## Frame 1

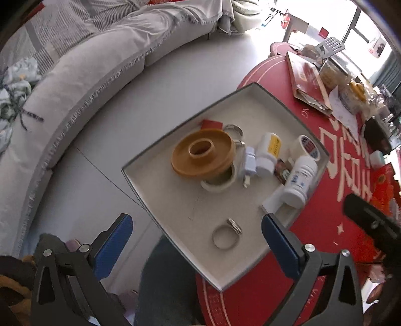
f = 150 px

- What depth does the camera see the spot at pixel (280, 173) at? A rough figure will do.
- Approx. 22 centimetres.
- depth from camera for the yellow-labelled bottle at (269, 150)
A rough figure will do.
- Approx. 20 centimetres.
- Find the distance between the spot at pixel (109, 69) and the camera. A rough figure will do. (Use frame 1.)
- Approx. 50 centimetres.
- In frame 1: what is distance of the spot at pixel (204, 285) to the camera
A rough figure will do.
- Approx. 18 centimetres.
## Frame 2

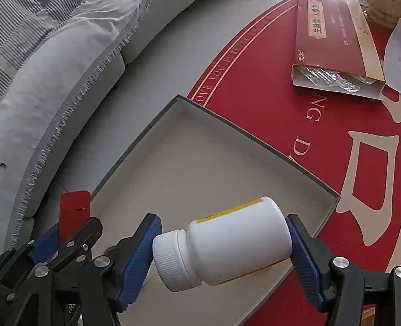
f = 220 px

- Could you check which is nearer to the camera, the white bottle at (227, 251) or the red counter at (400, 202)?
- The white bottle.
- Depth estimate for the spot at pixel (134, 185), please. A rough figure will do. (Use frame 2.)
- Approx. 27 centimetres.
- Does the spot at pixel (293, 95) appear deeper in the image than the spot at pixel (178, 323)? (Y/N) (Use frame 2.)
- Y.
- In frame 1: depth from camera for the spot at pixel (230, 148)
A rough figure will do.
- Approx. 18 centimetres.
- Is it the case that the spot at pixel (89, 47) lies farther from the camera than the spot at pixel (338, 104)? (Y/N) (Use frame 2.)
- Y.
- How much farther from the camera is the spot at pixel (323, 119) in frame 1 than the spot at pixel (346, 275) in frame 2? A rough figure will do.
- 22 centimetres.
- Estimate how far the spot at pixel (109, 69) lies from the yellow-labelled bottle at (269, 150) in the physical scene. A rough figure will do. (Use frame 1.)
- Approx. 73 centimetres.
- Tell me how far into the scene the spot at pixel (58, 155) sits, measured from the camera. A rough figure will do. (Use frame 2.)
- Approx. 76 centimetres.
